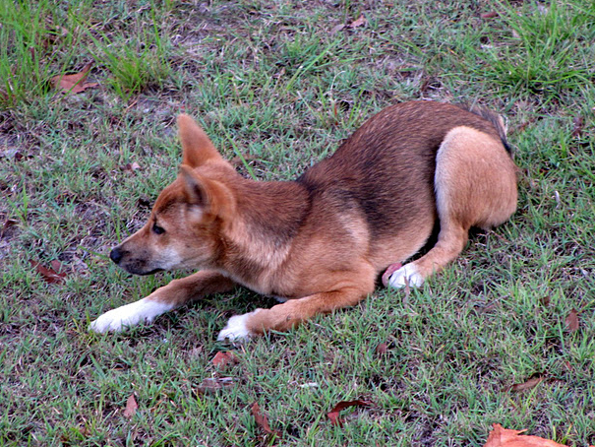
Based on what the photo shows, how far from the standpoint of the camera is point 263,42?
22.3 feet

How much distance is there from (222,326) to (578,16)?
4010 mm

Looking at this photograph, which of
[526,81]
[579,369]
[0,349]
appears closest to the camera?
[579,369]

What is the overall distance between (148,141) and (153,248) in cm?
190

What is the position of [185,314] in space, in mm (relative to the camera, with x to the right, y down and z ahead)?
(-704, 571, 4726)

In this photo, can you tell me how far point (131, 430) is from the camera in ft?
12.8

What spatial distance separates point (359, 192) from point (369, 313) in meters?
0.81

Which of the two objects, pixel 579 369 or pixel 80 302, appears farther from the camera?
pixel 80 302

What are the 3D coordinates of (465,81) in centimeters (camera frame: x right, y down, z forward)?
(139, -117, 621)

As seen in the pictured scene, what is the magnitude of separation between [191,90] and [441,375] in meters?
3.68

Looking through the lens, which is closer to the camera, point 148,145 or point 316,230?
point 316,230

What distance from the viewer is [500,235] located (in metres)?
4.97

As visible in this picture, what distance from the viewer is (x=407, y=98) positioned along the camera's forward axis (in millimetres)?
6211

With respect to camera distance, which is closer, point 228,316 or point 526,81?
point 228,316

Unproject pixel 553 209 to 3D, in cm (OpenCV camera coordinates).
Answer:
(172, -10, 507)

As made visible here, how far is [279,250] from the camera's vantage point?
4.52 m

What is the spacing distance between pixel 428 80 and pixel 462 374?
3092mm

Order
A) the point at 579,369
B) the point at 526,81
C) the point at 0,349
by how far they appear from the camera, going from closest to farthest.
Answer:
the point at 579,369 → the point at 0,349 → the point at 526,81

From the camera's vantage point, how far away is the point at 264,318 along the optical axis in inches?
174

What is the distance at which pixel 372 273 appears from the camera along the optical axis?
4713mm

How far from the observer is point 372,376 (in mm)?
4070

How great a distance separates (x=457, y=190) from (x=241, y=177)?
1.38m

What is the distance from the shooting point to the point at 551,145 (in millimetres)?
5501
